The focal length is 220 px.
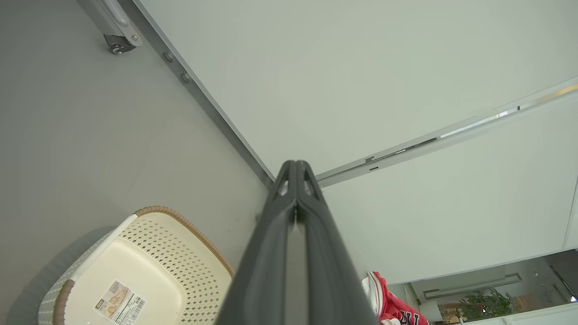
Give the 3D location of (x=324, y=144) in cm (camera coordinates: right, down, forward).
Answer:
(14.0, -4.3, 85.3)

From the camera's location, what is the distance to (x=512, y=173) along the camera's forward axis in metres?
0.839

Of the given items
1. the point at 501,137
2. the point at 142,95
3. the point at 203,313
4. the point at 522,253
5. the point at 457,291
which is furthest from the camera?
the point at 457,291

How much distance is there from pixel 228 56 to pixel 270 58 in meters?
0.136

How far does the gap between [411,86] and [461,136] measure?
0.288 meters

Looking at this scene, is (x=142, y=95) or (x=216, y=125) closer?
(x=142, y=95)

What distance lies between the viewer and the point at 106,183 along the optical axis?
0.468m

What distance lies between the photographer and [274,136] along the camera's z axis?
853mm

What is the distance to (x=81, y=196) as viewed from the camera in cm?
42.0

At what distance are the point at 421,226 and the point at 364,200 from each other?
1.104 ft

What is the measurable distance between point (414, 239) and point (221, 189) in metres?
0.993

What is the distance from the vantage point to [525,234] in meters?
1.026

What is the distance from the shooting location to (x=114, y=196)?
47.3 centimetres

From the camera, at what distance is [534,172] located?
82.8cm

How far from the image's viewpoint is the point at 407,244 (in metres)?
1.139

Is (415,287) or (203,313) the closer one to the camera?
(203,313)

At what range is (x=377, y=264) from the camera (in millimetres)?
1266

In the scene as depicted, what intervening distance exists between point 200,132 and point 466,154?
98.4 cm

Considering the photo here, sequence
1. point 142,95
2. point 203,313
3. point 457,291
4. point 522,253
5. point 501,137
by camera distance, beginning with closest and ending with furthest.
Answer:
point 203,313 < point 142,95 < point 501,137 < point 522,253 < point 457,291

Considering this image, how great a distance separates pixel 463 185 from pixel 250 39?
3.251 feet

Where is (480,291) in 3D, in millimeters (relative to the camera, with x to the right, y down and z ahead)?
(3585, 2549, 3925)

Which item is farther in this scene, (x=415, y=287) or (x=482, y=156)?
(x=415, y=287)

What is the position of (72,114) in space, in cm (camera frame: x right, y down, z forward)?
(-46.4, -8.9, 45.3)
